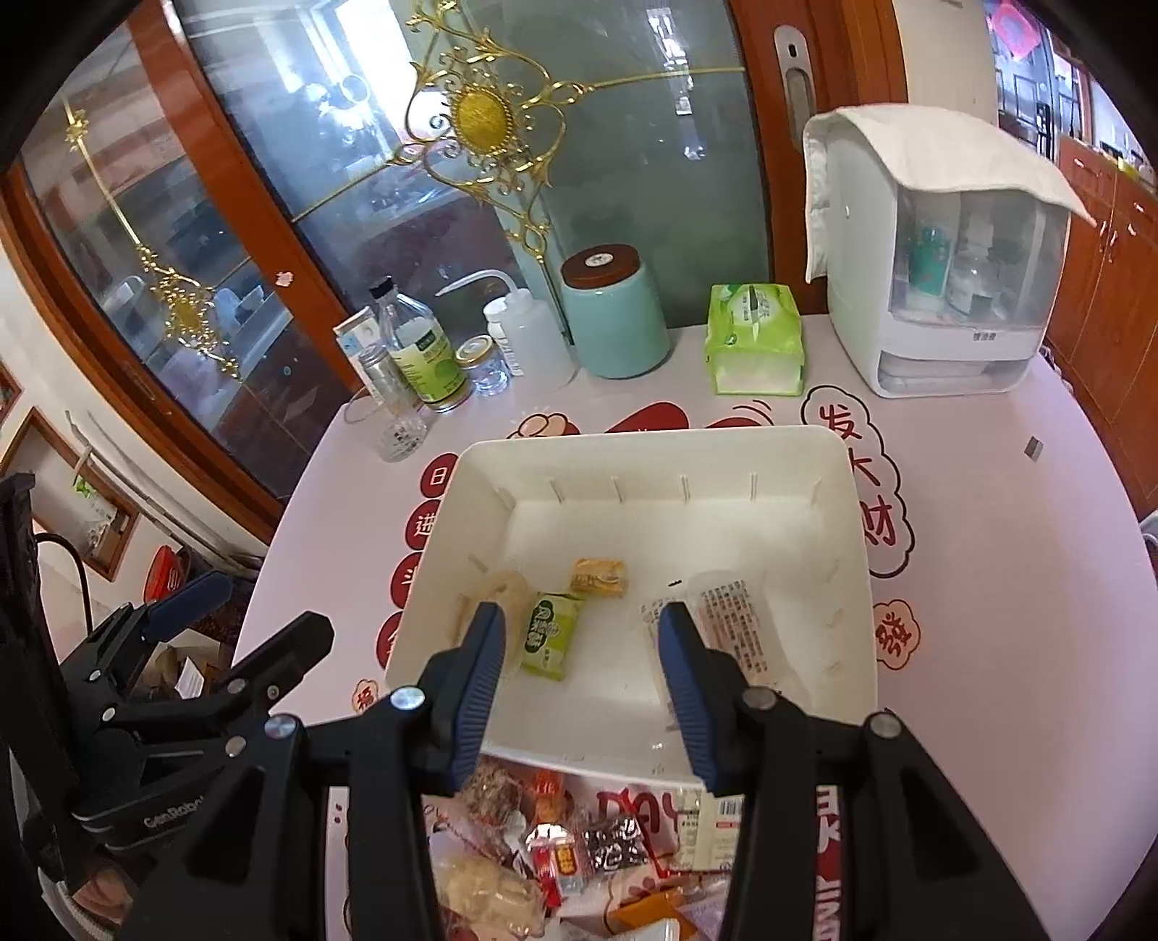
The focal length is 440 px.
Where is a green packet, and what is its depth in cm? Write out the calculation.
Location: (556, 612)
Opposite edges: (539, 675), (561, 594)
Span in pixels = sqrt((561 - 539)**2 + (675 - 594)**2) = 84 px
Physical span ~ 6.7 cm
Depth = focal length * physical span / span in pixels = 440 * 6.7 / 84 = 35.1 cm
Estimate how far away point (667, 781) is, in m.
0.196
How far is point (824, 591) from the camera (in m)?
0.303
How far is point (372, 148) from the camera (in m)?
0.360
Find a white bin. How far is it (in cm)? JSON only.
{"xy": [677, 504], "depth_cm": 38.8}
